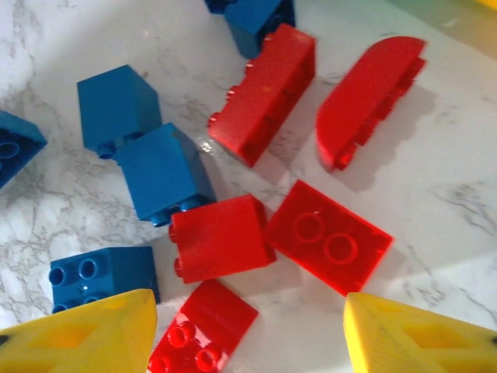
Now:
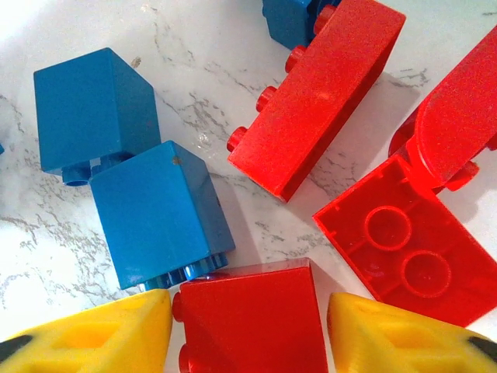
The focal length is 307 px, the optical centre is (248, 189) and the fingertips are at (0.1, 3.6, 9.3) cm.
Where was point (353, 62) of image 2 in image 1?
[284, 68]
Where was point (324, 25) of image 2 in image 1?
[267, 45]
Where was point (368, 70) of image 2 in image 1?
[293, 72]
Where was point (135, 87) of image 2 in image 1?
[145, 91]
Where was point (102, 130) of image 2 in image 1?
[124, 118]
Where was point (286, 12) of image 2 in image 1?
[246, 37]
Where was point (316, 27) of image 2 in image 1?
[262, 46]
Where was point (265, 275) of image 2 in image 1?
[227, 202]
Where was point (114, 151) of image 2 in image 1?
[133, 131]
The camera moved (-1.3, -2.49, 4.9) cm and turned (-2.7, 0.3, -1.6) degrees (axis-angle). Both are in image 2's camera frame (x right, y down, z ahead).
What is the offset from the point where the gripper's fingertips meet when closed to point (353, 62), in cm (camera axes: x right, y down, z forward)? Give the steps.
Same point in image 1: (284, 68)
Lens distortion: small
Corrected for the turn = (284, 68) rotated by (2.7, -0.3, 1.6) degrees = (287, 52)
Shift in x = 287 − 353 = -66 px
Pixels from centre = 287 − 248 = 39 px
Depth = (focal length × move right − pixels from centre × move ahead) ÷ shift = (307 × (-1.3) − 39 × 4.9) ÷ (-66) = (-399.1 − 191.1) ÷ (-66) = -590.2 ÷ (-66) = 8.9 cm
Right of the camera = (x − centre x) × depth ÷ focal length = (353 − 248) × 8.9 ÷ 307 = 3.0 cm
Down from the camera = (y − centre y) × depth ÷ focal length = (62 − 189) × 8.9 ÷ 307 = -3.7 cm
From the fingertips = (right, down, depth) − fingertips = (3.0, -3.7, 8.9) − (0.1, 3.6, 9.3) = (2.9, -7.3, -0.4) cm
Between the fingers? no
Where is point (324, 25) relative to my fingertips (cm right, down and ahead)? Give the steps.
Same point in image 1: (267, 45)
Lens distortion: small
Corrected for the turn = (267, 45) rotated by (2.7, -0.3, 1.6) degrees = (270, 28)
Shift in x = 270 − 324 = -54 px
Pixels from centre = 270 − 248 = 22 px
Depth = (focal length × move right − pixels from centre × move ahead) ÷ shift = (307 × (-1.3) − 22 × 4.9) ÷ (-54) = (-399.1 − 107.8) ÷ (-54) = -506.9 ÷ (-54) = 9.4 cm
Right of the camera = (x − centre x) × depth ÷ focal length = (324 − 248) × 9.4 ÷ 307 = 2.3 cm
Down from the camera = (y − centre y) × depth ÷ focal length = (25 − 189) × 9.4 ÷ 307 = -5.0 cm
From the fingertips = (right, down, depth) − fingertips = (2.3, -5.0, 9.4) − (0.1, 3.6, 9.3) = (2.2, -8.6, 0.1) cm
Between the fingers? no
